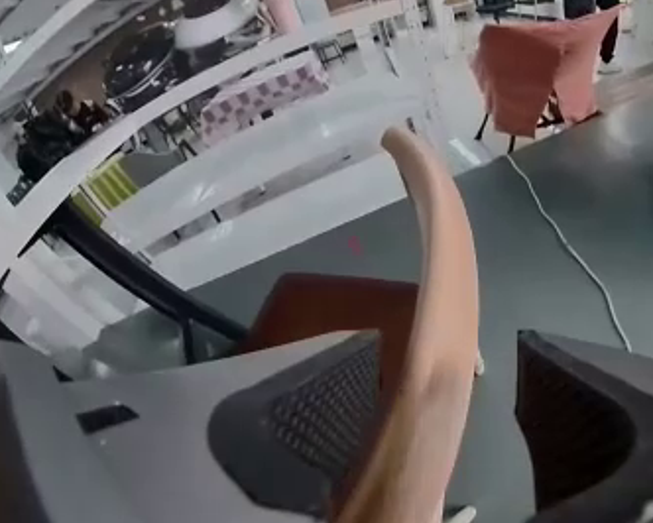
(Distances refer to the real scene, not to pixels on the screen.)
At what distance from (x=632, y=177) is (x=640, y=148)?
0.711 ft

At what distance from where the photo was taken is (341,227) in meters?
1.242

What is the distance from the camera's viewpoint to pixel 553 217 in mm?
764

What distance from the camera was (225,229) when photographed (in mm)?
1816

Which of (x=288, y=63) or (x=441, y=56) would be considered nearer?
(x=288, y=63)

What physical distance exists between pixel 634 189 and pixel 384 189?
110.5 cm

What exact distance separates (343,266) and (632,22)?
11.685ft

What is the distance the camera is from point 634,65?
1.157 metres

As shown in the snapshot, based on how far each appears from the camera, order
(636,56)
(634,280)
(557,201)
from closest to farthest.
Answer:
(634,280) < (557,201) < (636,56)

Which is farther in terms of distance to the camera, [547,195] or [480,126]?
[480,126]

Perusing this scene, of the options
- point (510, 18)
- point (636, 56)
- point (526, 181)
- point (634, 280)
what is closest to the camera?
point (634, 280)

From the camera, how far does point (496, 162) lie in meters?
1.033

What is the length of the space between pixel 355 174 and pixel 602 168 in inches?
49.26

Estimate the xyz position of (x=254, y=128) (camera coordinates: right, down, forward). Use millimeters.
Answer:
(-387, -629, 1451)

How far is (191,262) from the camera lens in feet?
5.718

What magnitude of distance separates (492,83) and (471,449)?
4.398ft

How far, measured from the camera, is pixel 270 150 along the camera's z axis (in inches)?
45.79

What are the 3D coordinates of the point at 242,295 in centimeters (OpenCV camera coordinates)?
(-32.6, 13.6, 125.5)

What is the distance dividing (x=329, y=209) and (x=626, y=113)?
5.226 ft

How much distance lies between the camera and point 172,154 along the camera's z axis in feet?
6.700

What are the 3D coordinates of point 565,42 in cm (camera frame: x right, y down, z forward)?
(79.8, -77.3, 62.3)

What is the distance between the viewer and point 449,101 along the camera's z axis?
2.131 metres

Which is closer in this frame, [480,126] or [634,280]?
[634,280]
